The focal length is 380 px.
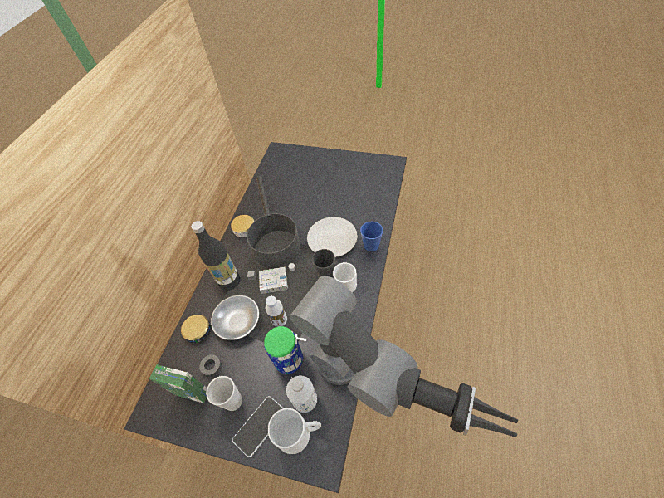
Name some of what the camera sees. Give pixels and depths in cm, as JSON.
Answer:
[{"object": "bowl", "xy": [235, 317], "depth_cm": 119.7}, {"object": "can", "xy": [196, 329], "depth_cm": 115.0}, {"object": "pot", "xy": [273, 236], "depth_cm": 137.4}]

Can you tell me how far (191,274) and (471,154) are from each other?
78.86 inches

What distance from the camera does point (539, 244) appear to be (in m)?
2.14

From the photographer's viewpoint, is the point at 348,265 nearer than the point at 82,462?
Yes

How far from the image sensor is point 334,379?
103.2 cm

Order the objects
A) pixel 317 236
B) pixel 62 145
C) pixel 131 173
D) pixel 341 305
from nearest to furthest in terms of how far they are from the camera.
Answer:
1. pixel 341 305
2. pixel 62 145
3. pixel 131 173
4. pixel 317 236

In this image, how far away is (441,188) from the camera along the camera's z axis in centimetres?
244.0

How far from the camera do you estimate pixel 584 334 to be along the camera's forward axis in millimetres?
1829

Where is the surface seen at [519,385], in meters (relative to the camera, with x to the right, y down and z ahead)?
(0.850, 0.620, 1.716)

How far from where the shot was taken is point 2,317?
0.85 meters

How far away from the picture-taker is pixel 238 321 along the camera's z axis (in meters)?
1.19

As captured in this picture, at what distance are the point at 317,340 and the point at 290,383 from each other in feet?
0.60

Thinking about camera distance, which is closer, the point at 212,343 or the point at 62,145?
the point at 62,145

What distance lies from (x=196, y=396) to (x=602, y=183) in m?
2.59

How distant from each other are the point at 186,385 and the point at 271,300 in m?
0.31

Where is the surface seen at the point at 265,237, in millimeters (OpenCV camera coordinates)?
(-243, -41, 1372)

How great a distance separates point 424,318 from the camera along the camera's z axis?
1937mm

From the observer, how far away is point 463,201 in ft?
7.76
